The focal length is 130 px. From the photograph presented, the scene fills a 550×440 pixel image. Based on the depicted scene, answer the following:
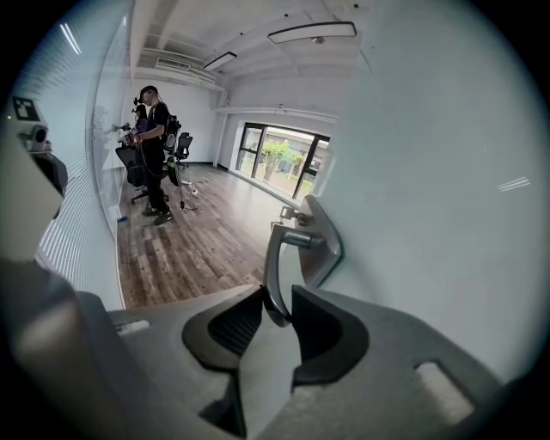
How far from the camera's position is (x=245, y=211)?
2.196m

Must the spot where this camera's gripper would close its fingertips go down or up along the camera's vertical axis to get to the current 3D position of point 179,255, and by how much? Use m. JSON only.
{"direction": "down", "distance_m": 0.310}

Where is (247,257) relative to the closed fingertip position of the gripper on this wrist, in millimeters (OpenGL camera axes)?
(-324, -365, -1276)

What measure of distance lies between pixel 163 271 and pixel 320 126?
340.3cm

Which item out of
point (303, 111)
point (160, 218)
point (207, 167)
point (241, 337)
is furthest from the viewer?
point (207, 167)

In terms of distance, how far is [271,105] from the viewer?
99.66 inches

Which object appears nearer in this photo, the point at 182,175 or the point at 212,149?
the point at 182,175

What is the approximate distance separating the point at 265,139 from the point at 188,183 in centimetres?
236.6

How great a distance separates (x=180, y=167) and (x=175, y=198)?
7.017 feet

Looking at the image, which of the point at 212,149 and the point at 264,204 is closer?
the point at 264,204

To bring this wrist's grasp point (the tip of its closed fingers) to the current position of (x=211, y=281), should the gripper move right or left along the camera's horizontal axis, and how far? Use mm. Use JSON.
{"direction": "left", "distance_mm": 573}

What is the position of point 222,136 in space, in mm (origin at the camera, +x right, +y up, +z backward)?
(-1858, 2818, -3776)

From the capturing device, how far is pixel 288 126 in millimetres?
2701

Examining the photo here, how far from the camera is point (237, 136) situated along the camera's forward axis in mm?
3576

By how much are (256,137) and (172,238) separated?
353.9 cm

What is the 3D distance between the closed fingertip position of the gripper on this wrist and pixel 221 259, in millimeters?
1329

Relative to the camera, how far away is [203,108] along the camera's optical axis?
10.013ft

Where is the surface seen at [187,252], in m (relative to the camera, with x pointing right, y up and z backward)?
(-0.929, -0.341, -1.180)

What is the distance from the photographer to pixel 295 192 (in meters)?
3.149

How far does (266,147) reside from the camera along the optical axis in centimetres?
340.5

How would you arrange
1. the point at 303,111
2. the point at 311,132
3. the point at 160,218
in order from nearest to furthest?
the point at 160,218 → the point at 303,111 → the point at 311,132

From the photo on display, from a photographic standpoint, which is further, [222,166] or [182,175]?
[222,166]

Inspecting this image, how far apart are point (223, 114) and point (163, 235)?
169.24 inches

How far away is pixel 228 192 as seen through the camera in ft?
8.697

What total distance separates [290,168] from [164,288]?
3.256 meters

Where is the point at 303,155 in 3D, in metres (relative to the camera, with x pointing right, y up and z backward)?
(0.631, 1.507, -2.876)

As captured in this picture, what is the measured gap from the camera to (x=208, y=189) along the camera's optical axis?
2499mm
